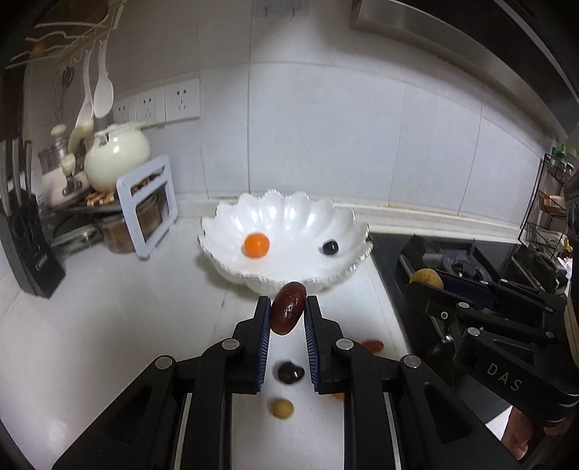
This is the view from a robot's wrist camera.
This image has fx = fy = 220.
Input: Tell which is farther away: the white frame stand at column 148, row 206 or the cream teapot at column 116, row 157.
Output: the white frame stand
Input: How far into the scene is pixel column 249, row 332, counting from the camera?
Output: 8.4 centimetres
Input: For this image, determine the depth of pixel column 158, row 183.
Output: 39.6 centimetres
Input: Along the viewing direction, how far away is pixel column 156, row 96?
Output: 35.4 centimetres
Input: Which is closer: pixel column 238, row 209, pixel column 258, row 406?
Output: pixel column 258, row 406
